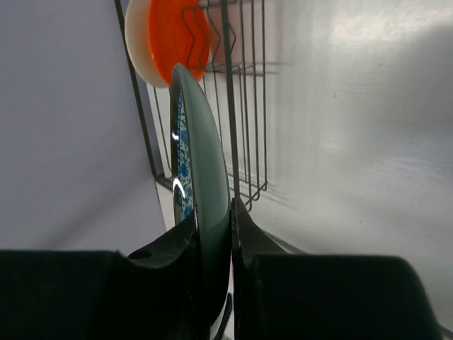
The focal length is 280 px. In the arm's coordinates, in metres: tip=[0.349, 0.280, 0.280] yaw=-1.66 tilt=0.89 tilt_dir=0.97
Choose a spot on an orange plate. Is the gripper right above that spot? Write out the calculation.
Orange plate: at (175, 35)
Where the gripper would land: (401, 112)
Error right in the image ≈ -0.268 m
Error up in the image ≈ 0.070 m
Image right, in the arm's axes = (cos(yaw), sin(yaw)) = (cos(-1.66), sin(-1.66)) = (-0.089, -0.996)
Image up, in the arm's axes = (-sin(yaw), cos(yaw)) = (0.996, -0.089)
Move = error right × image right + error up × image up = -0.268 × (-0.089, -0.996) + 0.070 × (0.996, -0.089) = (0.094, 0.261) m
New position = tip + move = (0.349, 0.280) + (0.094, 0.261) = (0.443, 0.541) m
Length of the move = √(0.094² + 0.261²) = 0.277 m
Lined up (within 0.02 m)? 0.277 ≥ 0.02, so no
